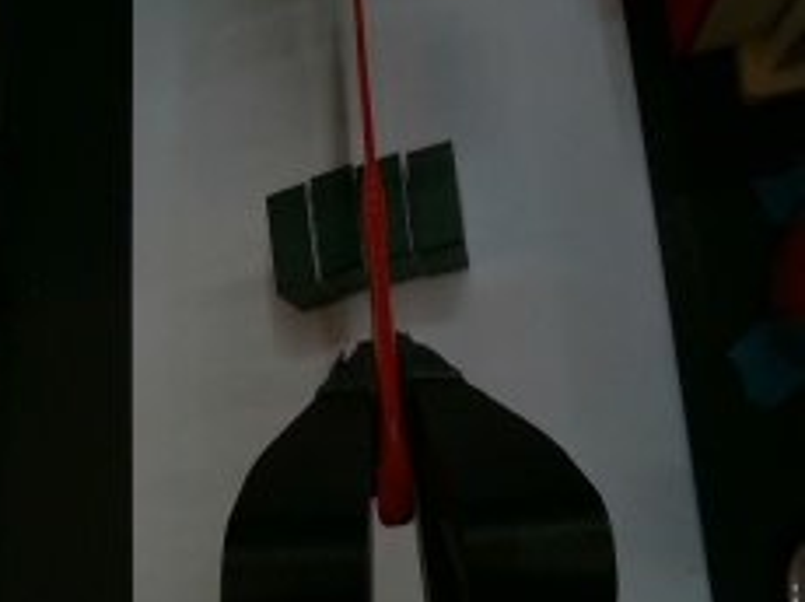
Would a 2 in slot accommodate the block at (432, 190) widthwise?
Yes.

So how far away from us is the block at (432, 190) in this picture, in inches? Digits only.
9.1

